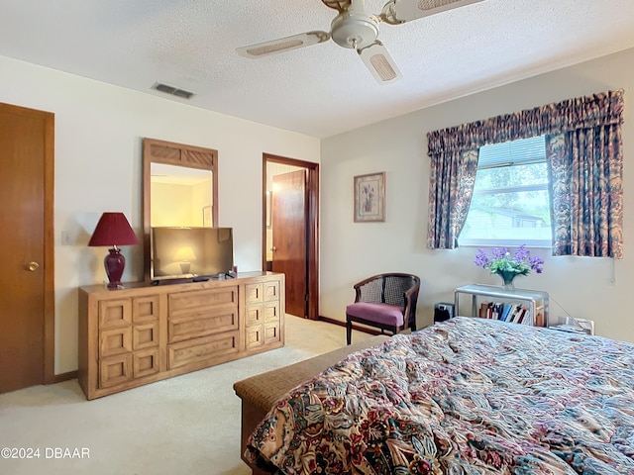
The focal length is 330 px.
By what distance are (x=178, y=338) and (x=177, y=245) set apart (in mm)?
871

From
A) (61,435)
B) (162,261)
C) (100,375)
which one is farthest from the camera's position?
(162,261)

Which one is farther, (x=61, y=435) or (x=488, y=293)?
(x=488, y=293)

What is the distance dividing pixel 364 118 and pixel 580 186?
7.74 ft

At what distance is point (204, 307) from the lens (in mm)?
3119

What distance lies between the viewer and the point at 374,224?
4.23 m

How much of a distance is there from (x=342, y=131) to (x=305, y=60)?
200 cm

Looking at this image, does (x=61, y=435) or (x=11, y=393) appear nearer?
(x=61, y=435)

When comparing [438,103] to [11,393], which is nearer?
[11,393]

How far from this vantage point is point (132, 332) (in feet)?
8.85

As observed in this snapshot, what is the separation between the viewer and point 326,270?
15.9 ft

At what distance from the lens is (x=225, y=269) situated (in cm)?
349

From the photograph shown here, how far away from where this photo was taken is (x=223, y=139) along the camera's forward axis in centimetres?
385

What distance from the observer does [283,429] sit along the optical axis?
3.50 feet

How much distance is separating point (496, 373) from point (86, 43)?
3.31 meters

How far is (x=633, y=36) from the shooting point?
236cm

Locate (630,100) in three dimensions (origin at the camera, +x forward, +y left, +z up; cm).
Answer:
(252, -241, 106)

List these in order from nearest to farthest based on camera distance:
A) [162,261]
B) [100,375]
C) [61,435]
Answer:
[61,435], [100,375], [162,261]

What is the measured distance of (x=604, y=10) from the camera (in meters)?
2.06

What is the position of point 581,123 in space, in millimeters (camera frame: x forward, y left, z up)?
(2635, -2127, 922)

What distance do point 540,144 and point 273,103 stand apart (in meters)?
2.62

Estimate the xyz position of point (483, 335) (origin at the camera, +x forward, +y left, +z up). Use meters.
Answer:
(1.77, -0.90, -0.53)

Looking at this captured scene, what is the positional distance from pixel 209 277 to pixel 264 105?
1941 mm
